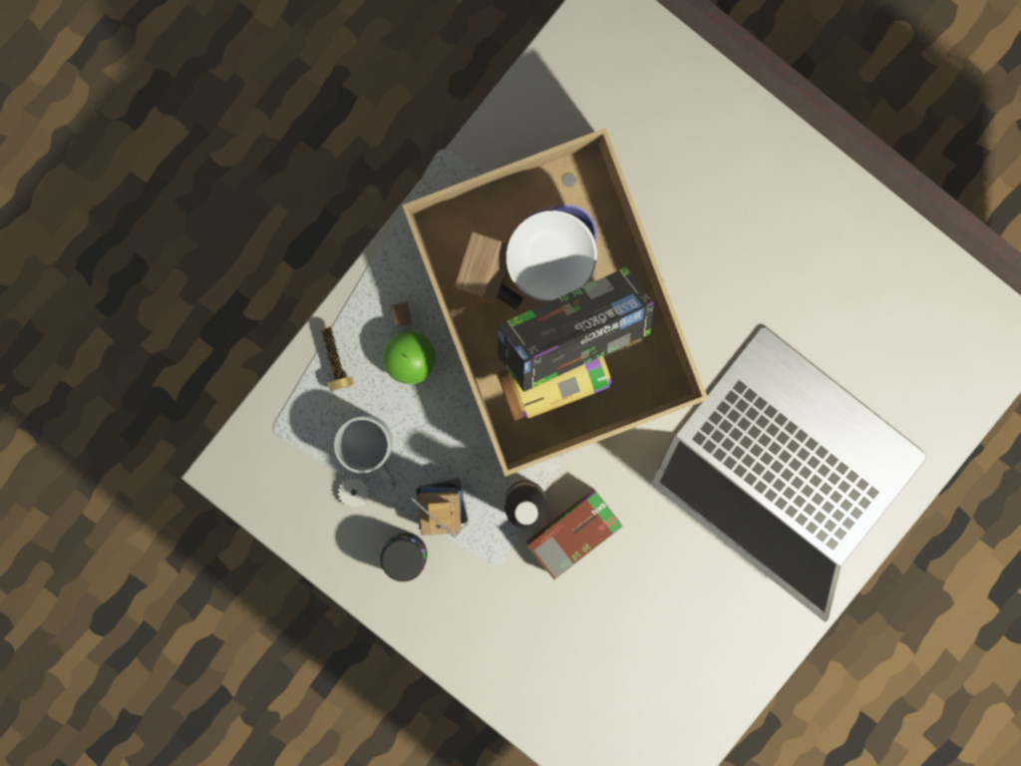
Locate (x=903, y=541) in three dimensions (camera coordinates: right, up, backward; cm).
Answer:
(68.6, -27.6, -383.5)

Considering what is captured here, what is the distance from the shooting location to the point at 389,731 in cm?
384.2

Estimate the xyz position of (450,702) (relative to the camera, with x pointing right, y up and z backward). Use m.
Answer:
(-0.105, -0.558, -3.841)

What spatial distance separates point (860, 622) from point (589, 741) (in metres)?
0.799

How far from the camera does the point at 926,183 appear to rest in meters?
3.038

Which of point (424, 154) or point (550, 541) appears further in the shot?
point (424, 154)

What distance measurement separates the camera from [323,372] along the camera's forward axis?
3.206 meters

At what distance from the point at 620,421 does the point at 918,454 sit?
17.20 inches

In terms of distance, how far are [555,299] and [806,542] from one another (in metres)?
0.535

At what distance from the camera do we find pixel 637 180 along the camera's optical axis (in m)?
3.202

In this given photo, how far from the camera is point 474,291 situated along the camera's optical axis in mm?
3067

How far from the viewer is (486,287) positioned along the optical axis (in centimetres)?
306.3

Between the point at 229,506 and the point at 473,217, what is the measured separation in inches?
21.67

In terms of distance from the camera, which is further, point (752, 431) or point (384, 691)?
point (384, 691)

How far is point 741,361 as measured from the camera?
3196 mm

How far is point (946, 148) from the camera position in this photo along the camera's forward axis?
150.41 inches
